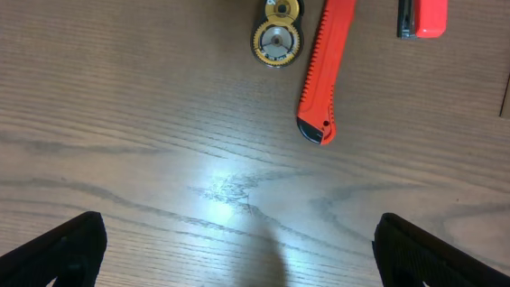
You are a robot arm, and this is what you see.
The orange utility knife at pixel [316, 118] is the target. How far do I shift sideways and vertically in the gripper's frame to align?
Right 72 mm, down 38 mm
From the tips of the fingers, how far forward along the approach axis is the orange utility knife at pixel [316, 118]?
168 mm
